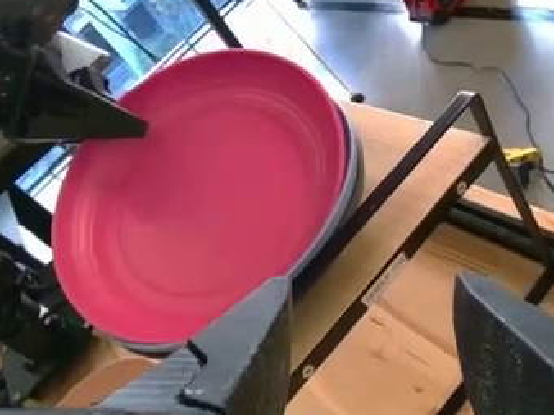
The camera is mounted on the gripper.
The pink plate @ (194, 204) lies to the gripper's left.
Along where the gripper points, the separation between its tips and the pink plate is nine inches.
